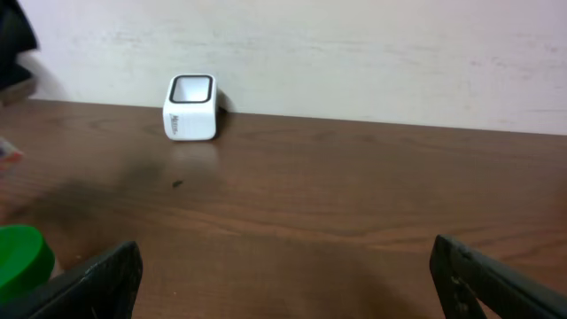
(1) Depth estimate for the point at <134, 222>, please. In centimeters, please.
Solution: 33.2 centimeters
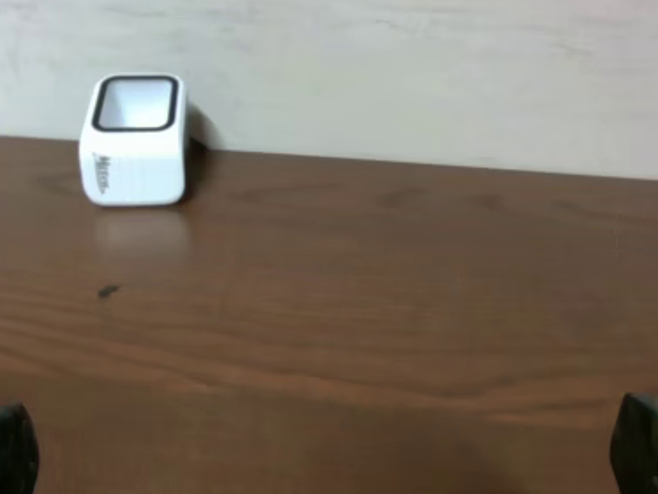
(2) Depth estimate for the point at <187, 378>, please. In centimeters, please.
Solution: 32.8 centimeters
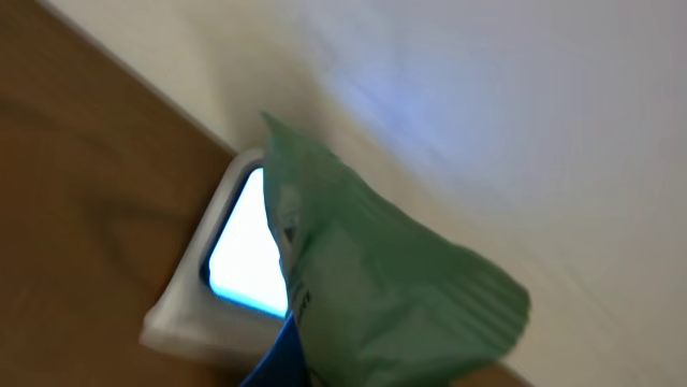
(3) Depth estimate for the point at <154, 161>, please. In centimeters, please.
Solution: 26.2 centimeters
